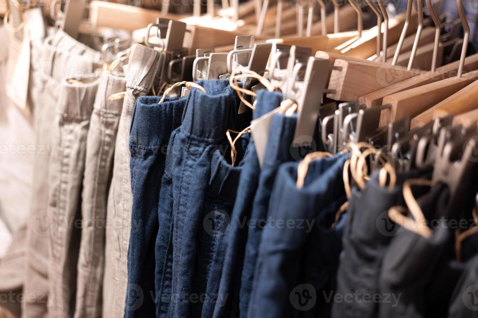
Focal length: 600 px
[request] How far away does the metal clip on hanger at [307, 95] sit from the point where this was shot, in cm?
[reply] ~39.6 centimetres
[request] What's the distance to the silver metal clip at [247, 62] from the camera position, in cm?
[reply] ~48.0 centimetres
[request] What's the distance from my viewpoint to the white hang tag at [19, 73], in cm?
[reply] ~63.1 centimetres
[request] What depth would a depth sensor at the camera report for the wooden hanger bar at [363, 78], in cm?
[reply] ~44.2 centimetres
